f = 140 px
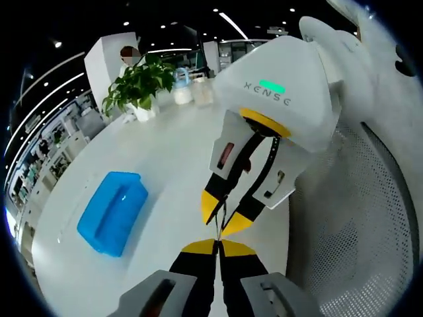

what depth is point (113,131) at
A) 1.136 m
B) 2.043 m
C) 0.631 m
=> C) 0.631 m
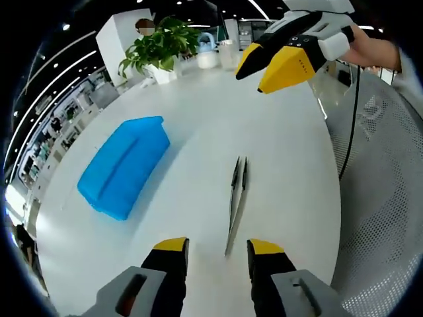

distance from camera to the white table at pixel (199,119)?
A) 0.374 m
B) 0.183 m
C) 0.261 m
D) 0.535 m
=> C) 0.261 m
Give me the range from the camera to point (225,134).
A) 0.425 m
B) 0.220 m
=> B) 0.220 m
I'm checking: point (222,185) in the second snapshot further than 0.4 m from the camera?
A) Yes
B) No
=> B) No
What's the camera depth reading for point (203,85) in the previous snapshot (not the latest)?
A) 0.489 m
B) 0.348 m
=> A) 0.489 m
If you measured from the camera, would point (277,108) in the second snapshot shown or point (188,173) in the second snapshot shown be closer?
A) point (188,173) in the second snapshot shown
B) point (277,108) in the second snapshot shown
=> A) point (188,173) in the second snapshot shown
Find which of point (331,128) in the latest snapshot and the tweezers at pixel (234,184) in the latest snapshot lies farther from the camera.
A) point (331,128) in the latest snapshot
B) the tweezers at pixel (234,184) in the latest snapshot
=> A) point (331,128) in the latest snapshot
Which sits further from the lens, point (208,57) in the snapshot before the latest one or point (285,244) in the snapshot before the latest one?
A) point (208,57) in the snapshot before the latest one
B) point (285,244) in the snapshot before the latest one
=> A) point (208,57) in the snapshot before the latest one
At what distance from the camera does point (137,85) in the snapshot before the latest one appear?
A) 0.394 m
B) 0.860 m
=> A) 0.394 m
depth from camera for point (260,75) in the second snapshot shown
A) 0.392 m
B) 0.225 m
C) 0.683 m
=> A) 0.392 m
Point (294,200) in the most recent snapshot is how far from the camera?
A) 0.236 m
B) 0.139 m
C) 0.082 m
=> B) 0.139 m
